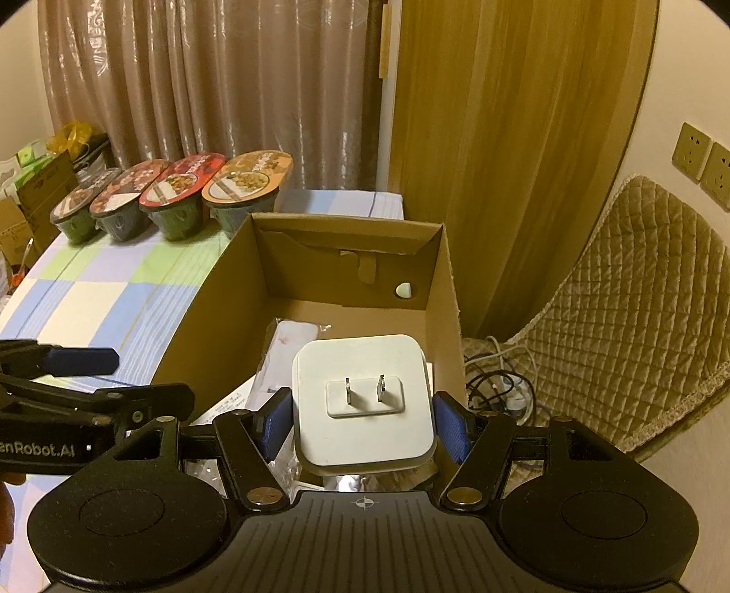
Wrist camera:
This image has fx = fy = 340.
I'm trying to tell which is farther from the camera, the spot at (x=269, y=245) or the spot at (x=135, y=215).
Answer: spot at (x=135, y=215)
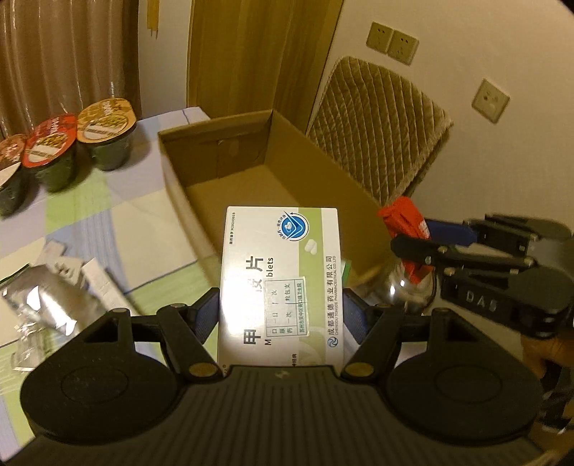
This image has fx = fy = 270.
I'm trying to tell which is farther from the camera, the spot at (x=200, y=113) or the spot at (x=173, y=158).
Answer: spot at (x=200, y=113)
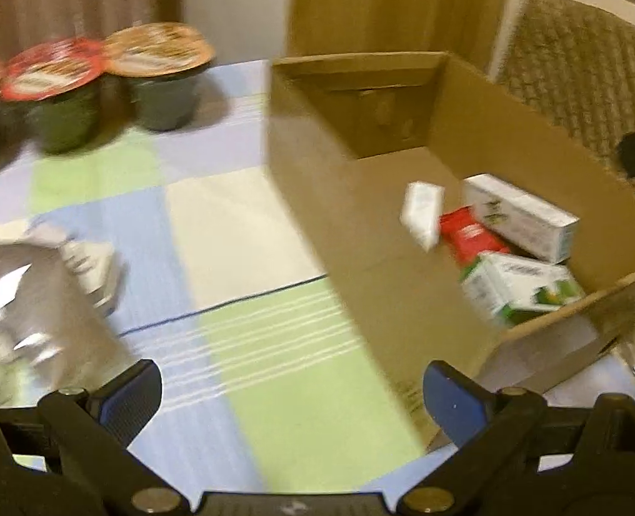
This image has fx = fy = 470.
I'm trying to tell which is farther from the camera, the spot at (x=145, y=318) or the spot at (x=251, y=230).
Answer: spot at (x=251, y=230)
